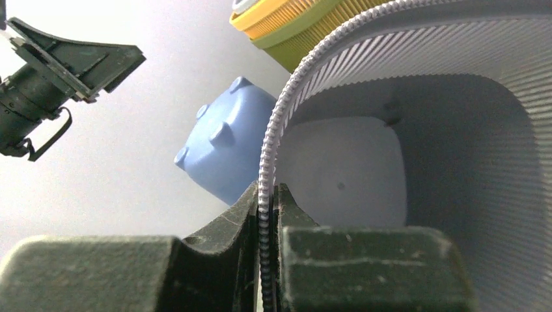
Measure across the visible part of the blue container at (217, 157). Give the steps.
Real size: about 18.9 cm
Edge pixels: (201, 185), (263, 90)
Size in pixels = sqrt((263 - 201)^2 + (185 - 90)^2) = 113 px
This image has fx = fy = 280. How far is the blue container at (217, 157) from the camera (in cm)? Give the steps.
Depth = focal length * real size / size in pixels = 280 * 18.9 / 113 = 46.8 cm
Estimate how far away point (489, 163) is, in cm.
19.7
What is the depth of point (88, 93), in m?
0.331
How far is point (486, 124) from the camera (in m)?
0.195
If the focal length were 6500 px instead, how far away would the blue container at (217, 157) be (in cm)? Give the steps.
Depth = focal length * real size / size in pixels = 6500 * 18.9 / 113 = 1087.2 cm
